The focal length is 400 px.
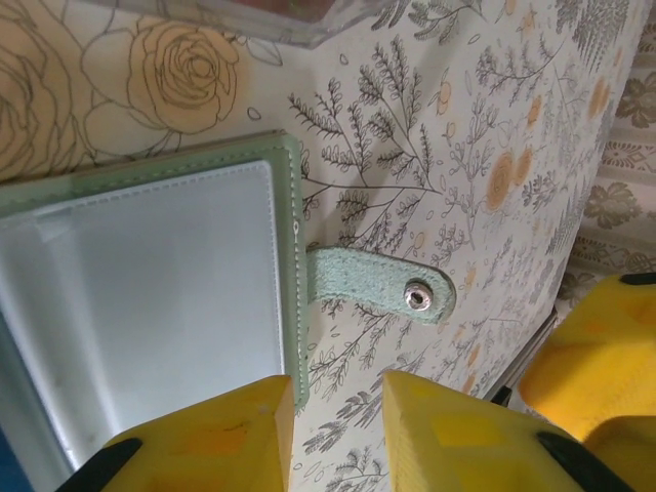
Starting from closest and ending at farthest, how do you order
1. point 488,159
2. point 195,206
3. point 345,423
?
1. point 195,206
2. point 345,423
3. point 488,159

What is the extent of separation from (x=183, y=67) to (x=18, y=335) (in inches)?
2.51

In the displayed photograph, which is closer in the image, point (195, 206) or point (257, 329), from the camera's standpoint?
point (195, 206)

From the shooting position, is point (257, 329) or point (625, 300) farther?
point (257, 329)

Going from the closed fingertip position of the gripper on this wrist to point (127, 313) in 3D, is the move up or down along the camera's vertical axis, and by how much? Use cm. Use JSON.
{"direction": "up", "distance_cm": 2.0}

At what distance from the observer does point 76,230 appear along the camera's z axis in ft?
0.25

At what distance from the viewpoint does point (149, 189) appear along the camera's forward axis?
8.6 centimetres

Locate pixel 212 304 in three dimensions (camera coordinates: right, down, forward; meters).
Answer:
(-0.031, 0.015, 0.105)

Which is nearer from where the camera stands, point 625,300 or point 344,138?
point 625,300

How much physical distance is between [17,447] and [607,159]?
0.67 meters

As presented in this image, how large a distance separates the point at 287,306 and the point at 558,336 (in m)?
0.08

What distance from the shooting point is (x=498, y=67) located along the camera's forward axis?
0.672 feet

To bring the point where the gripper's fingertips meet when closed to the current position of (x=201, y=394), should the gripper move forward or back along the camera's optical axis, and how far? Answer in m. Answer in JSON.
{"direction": "forward", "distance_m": 0.018}

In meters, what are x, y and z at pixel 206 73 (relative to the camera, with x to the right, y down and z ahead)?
(-0.029, -0.040, 0.093)

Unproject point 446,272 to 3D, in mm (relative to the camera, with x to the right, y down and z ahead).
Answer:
(69, 15, 241)

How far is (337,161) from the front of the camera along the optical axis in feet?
0.45

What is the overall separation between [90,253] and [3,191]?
0.02 meters

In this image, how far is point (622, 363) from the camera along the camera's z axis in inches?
3.07

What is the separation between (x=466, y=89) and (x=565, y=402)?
150mm

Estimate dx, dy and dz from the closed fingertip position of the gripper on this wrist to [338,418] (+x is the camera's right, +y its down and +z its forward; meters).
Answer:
(0.002, 0.051, 0.104)

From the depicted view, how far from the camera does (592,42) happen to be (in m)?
0.32

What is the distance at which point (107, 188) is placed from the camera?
80mm

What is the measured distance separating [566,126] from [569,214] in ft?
0.55

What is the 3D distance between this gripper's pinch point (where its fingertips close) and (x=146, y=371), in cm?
4.7

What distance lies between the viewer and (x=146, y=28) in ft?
0.26

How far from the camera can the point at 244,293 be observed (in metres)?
0.11

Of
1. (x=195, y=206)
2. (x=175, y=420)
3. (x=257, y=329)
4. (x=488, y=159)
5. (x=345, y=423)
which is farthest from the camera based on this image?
(x=488, y=159)
